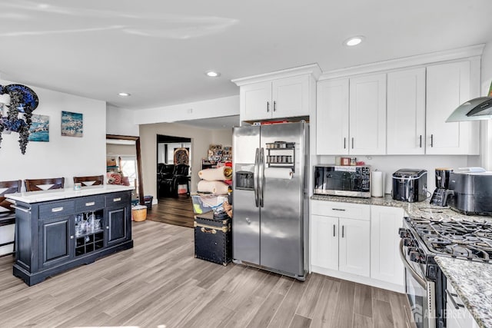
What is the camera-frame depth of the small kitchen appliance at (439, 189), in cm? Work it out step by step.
Edge pixels: (444, 168), (438, 205)
Physical size parallel to the image plane: about 35.8 cm
Size in the image = sqrt((444 - 438)^2 + (205 - 168)^2) = 37 px
Focal length: about 240 px
Depth = focal length * physical size / size in the image = 240 * 35.8 / 37 = 232.2 cm
